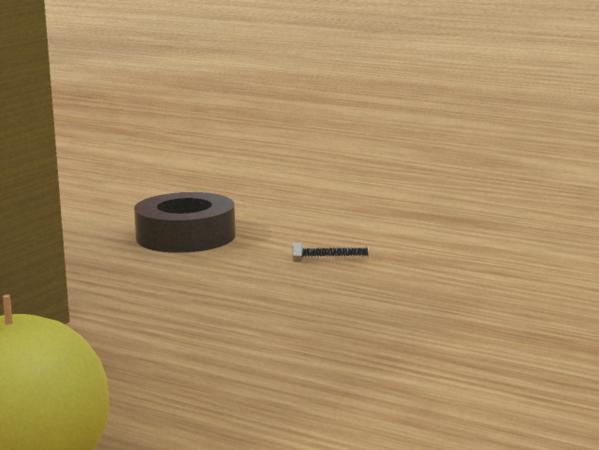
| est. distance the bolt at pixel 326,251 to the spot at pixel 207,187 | 17.2 cm |
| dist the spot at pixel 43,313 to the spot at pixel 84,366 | 15.8 cm |
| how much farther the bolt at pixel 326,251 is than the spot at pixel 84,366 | 24.4 cm |
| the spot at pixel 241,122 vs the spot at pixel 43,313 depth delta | 43.2 cm |
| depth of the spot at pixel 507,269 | 65.7 cm |
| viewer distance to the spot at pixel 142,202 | 72.5 cm |
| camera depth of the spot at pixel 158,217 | 69.5 cm |
